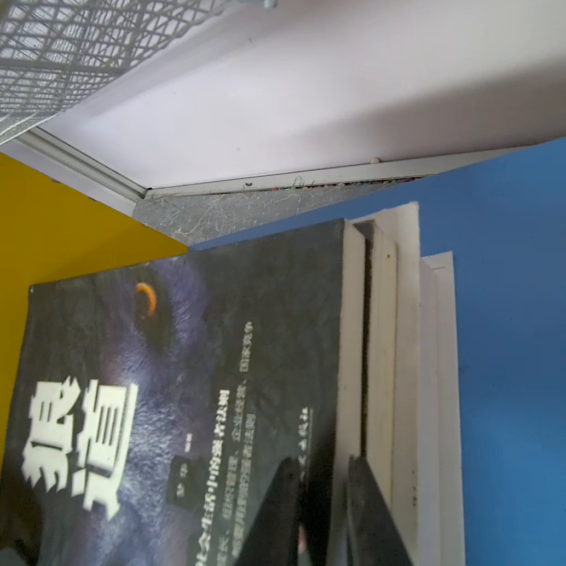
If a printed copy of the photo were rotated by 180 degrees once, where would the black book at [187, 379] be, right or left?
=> Right
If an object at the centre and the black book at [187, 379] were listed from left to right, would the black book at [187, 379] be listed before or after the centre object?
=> Before
